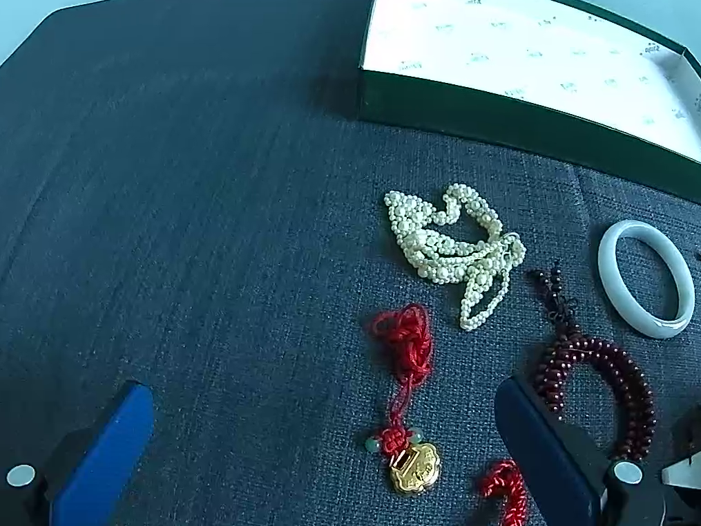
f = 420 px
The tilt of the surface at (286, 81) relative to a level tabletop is 0 degrees.
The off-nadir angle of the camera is 31 degrees.
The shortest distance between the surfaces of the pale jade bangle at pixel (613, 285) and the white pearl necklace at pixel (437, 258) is 4.2 centimeters.
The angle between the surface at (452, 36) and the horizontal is 1 degree.
